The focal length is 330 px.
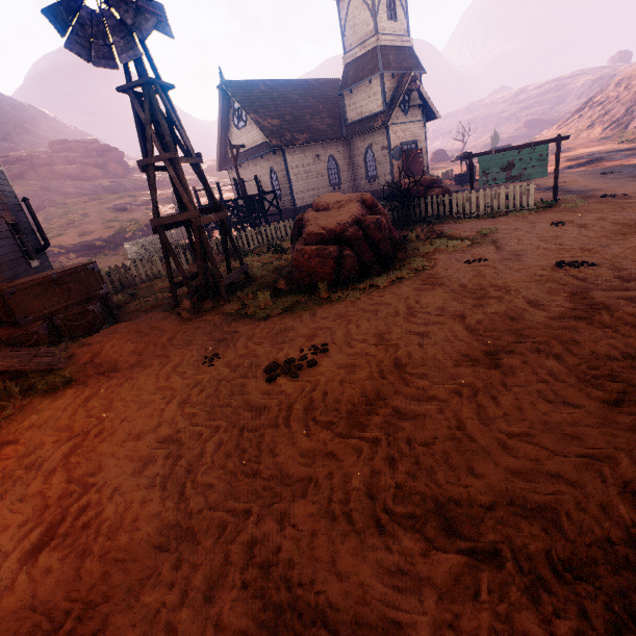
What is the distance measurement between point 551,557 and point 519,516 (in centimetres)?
30

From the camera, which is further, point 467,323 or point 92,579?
point 467,323

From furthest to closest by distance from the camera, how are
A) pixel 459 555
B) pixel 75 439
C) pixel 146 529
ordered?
1. pixel 75 439
2. pixel 146 529
3. pixel 459 555

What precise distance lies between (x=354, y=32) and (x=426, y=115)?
724 cm

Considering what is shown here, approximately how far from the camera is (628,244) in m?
7.13

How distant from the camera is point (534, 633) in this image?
189 cm

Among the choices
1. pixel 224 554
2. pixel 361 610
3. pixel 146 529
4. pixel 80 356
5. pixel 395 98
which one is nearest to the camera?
pixel 361 610

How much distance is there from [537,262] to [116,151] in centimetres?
6339

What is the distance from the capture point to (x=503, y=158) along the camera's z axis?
41.7ft

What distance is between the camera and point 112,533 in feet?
10.2

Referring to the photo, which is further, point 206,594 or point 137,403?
point 137,403

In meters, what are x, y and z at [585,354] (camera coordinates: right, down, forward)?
(3.25, 0.44, 4.00)

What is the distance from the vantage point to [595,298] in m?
5.22

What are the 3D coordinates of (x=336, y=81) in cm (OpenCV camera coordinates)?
(166, -2072, 2879)

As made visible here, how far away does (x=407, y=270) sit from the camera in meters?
8.35

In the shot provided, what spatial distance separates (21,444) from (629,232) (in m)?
12.5

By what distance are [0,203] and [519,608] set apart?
51.0 feet

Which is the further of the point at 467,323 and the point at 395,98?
the point at 395,98

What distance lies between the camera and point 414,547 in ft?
7.93

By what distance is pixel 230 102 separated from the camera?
999 inches

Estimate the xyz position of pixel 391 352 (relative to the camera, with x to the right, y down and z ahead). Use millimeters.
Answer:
(1115, 512, 4995)

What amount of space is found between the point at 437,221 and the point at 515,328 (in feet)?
31.2

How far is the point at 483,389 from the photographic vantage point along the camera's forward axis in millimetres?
3808
